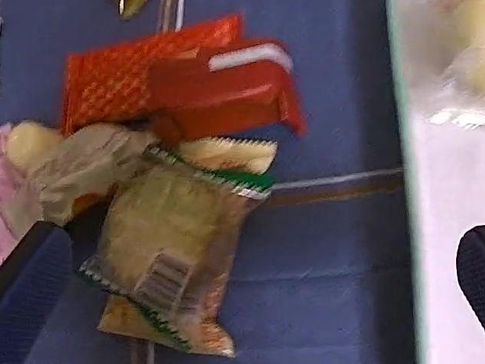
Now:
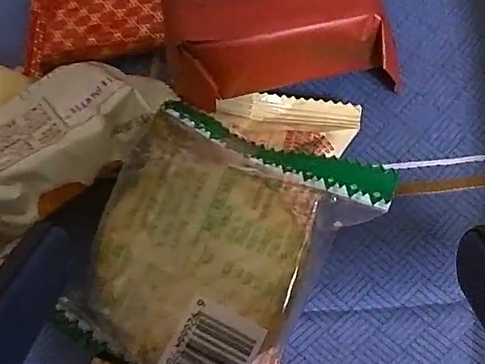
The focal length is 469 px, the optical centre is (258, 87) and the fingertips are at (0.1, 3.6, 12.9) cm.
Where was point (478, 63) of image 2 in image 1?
[361, 112]
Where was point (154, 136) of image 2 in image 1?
[141, 162]
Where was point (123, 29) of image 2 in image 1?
[128, 102]
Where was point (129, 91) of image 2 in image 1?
[128, 138]
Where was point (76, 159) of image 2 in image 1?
[97, 177]
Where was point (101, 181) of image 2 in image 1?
[111, 193]
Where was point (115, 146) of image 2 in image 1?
[120, 171]
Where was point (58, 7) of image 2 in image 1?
[83, 87]
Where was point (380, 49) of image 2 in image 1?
[281, 108]
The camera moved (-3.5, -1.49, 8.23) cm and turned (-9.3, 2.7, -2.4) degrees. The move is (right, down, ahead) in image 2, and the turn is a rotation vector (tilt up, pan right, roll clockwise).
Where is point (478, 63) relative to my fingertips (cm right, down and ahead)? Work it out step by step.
Match in image 1: (361, 112)
Lens distortion: too large to triangulate
Estimated depth ≈ 14.9 cm
Right of the camera ≈ 7.6 cm
Down from the camera ≈ -0.8 cm
From the fingertips = (right, down, depth) − fingertips = (7.6, -0.8, 14.9) − (0.1, 3.6, 12.9) = (7.5, -4.4, 2.0) cm
Between the fingers? no
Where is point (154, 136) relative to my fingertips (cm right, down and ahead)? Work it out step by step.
Match in image 1: (141, 162)
Lens distortion: small
With the camera's turn undone = (141, 162) rotated by (9.3, -2.7, 2.4) degrees = (117, 80)
Shift in y = 80 − 136 = -56 px
Pixels from centre = 80 − 87 = -7 px
Depth = (focal length × move down − pixels from centre × move ahead) / shift = (469 × (-1.49) − (-7) × 8.23) / (-56) = (-698.81 − (-57.61)) / (-56) = -641.2 / (-56) = 11.5 cm
Right of the camera = (x − centre x) × depth / focal length = (154 − 258) × 11.5 / 469 = -2.6 cm
Down from the camera = (y − centre y) × depth / focal length = (136 − 87) × 11.5 / 469 = 1.2 cm
From the fingertips = (right, down, depth) − fingertips = (-2.6, 1.2, 11.5) − (0.1, 3.6, 12.9) = (-2.7, -2.4, -1.4) cm
Between the fingers? no
